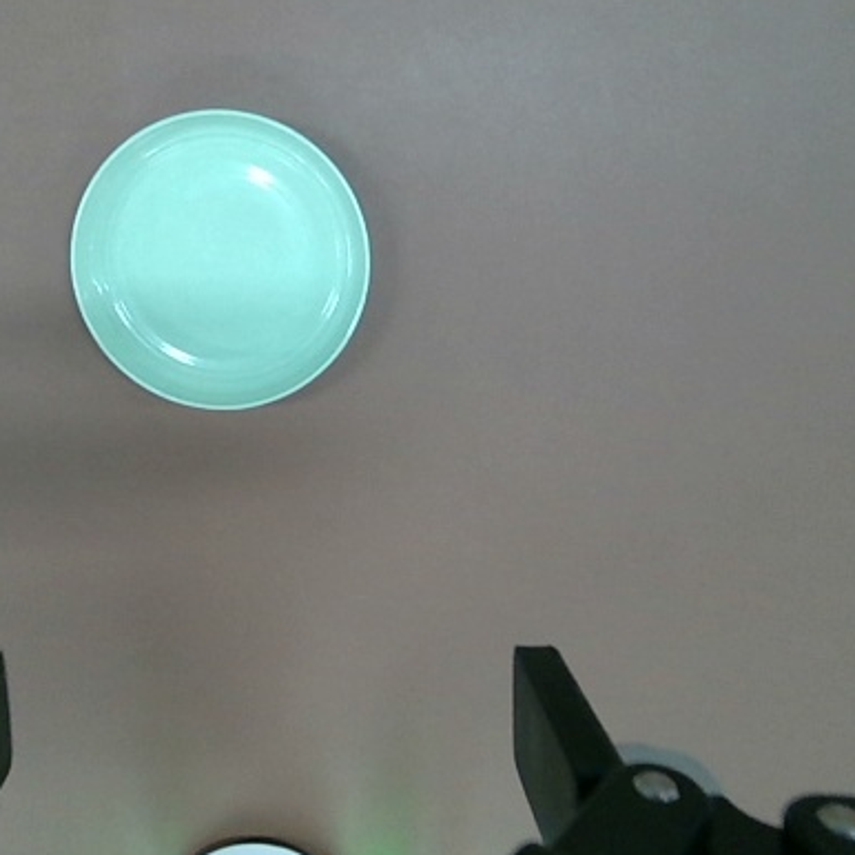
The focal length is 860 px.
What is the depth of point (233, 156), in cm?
57.3
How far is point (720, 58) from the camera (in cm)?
55.8
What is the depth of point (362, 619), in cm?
64.0
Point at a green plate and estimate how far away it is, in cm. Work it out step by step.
Pixel: (220, 253)
Endpoints: (71, 260), (368, 260)
Size in pixels = 368 - 71 = 297 px
Physical size ≈ 19.7 cm
Distance = focal length · physical size / size in pixels = 860 · 19.7 / 297 = 57.0 cm
